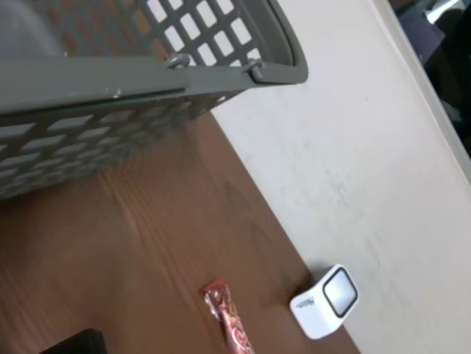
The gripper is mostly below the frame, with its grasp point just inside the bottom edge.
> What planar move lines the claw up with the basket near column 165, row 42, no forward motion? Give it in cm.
left by 14.3, up by 4.6
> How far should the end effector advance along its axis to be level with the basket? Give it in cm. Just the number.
40.1
